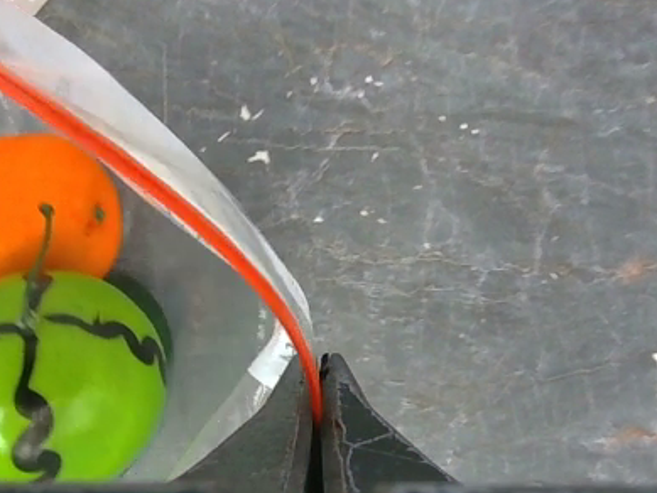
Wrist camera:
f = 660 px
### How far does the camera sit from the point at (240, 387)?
0.354 meters

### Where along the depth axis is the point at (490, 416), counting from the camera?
0.378 meters

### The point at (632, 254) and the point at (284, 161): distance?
0.217 meters

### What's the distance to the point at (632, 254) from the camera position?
0.398 meters

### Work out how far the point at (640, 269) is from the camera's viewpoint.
0.399 meters

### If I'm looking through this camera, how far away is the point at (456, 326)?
0.377 meters

